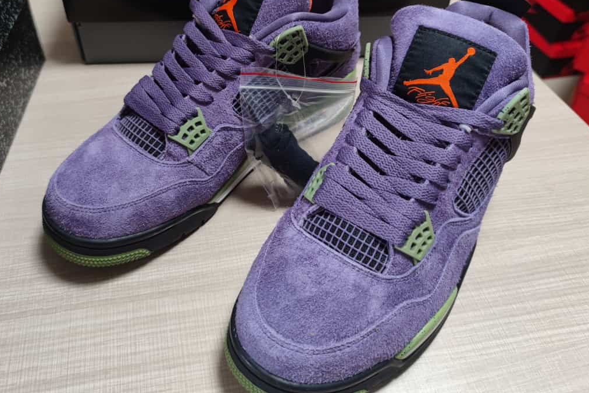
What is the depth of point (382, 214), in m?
0.276
